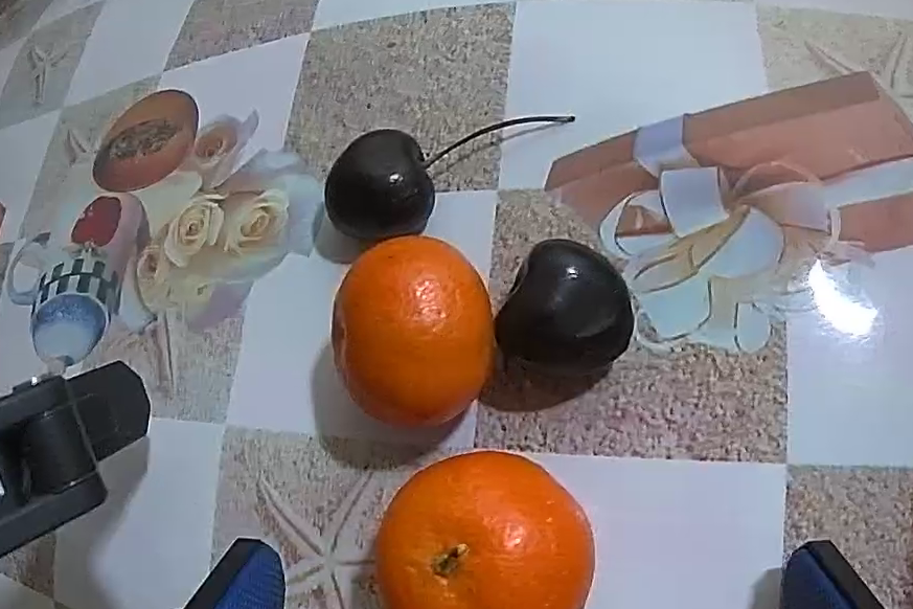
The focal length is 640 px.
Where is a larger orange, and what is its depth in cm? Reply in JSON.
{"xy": [482, 547], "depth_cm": 10.0}
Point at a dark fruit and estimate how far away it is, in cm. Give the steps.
Pixel: (570, 316)
Edge pixels: (512, 285), (630, 342)
Apparent size = √((630 - 512)² + (342 - 285)²) = 131 px
True size ≈ 2.5 cm
Depth = focal length · true size / apparent size = 640 · 2.5 / 131 = 12.2 cm
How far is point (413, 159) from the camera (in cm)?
14.1
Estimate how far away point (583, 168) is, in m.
0.148
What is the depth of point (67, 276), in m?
0.179
